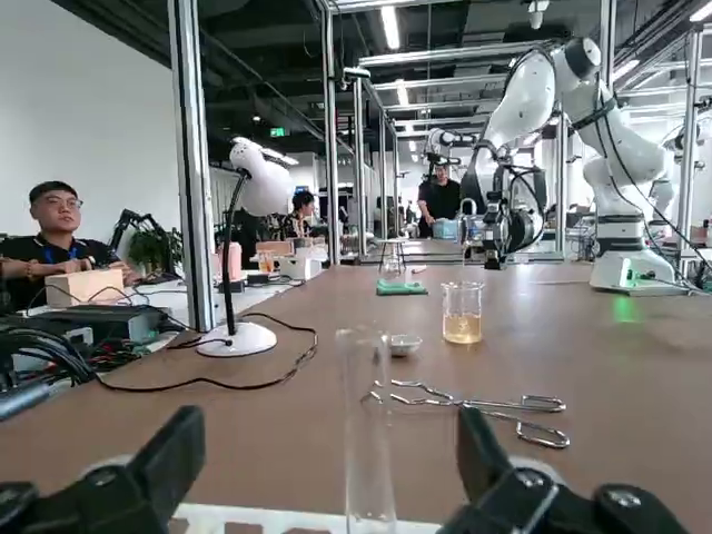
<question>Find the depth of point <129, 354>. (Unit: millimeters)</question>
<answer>It's about 728 millimeters away.</answer>
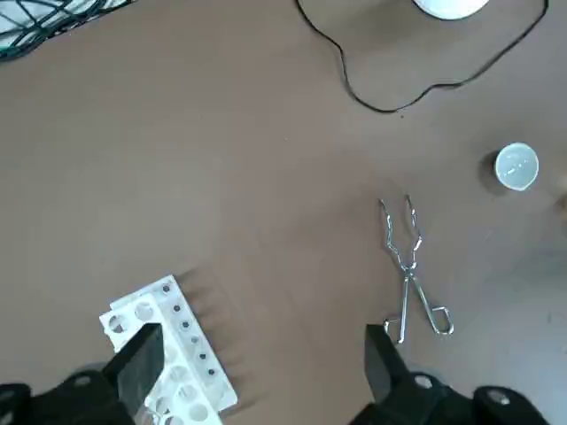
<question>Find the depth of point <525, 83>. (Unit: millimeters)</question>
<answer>It's about 511 millimeters away.</answer>
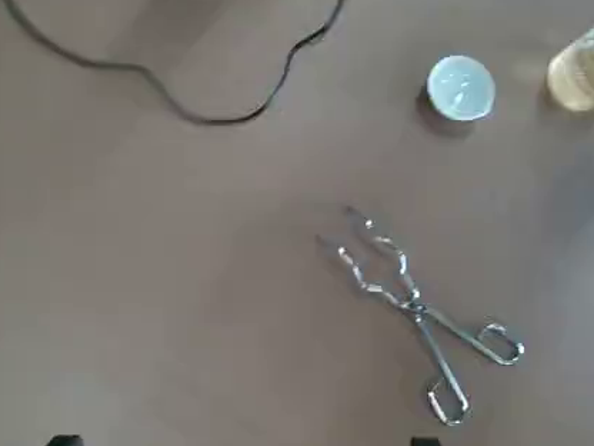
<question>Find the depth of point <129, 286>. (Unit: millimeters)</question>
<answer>It's about 499 millimeters away.</answer>
